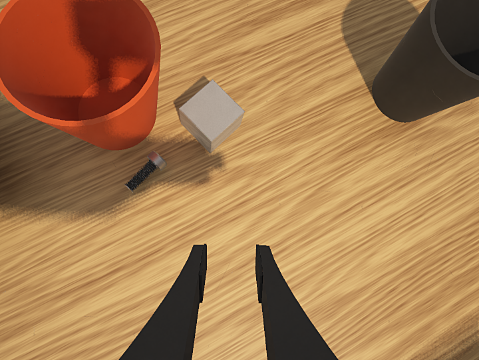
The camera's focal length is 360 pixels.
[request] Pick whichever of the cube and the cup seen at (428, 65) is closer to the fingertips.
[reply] The closer one is the cube.
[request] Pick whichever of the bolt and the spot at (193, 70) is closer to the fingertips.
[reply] The closer one is the bolt.
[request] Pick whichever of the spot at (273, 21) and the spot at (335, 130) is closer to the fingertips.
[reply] The closer one is the spot at (335, 130).
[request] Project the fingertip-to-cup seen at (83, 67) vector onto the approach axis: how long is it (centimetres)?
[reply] Close to 14.9 cm.
